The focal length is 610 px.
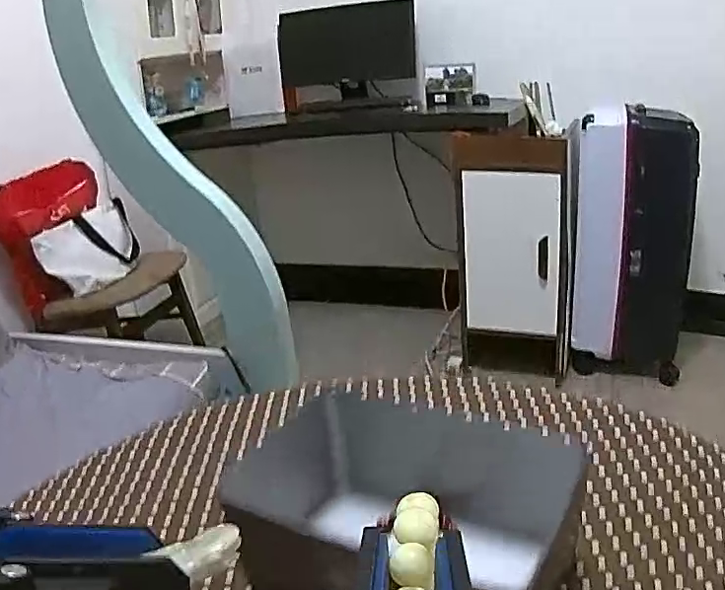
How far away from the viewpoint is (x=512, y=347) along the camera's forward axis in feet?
5.963

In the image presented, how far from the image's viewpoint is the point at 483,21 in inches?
75.64

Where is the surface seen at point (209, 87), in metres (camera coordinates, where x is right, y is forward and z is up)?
(-0.581, 2.191, 0.803)

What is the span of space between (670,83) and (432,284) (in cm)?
115.1

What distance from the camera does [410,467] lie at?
30.2 centimetres

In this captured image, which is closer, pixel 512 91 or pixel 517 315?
pixel 517 315

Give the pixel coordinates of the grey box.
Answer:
(408, 483)

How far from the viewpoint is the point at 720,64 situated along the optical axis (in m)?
1.666

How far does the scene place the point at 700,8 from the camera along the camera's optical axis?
1626mm

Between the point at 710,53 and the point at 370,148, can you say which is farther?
the point at 370,148

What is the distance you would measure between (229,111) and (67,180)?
2.568 ft

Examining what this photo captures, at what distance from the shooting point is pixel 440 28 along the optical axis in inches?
77.96

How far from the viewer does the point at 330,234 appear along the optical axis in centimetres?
244.7

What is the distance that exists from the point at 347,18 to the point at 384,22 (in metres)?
0.131

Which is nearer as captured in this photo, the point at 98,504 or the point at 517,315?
the point at 98,504

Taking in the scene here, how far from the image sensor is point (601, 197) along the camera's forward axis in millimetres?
1507

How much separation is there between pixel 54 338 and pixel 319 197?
1.466 metres

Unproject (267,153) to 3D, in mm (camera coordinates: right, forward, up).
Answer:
(-380, 2397, 574)
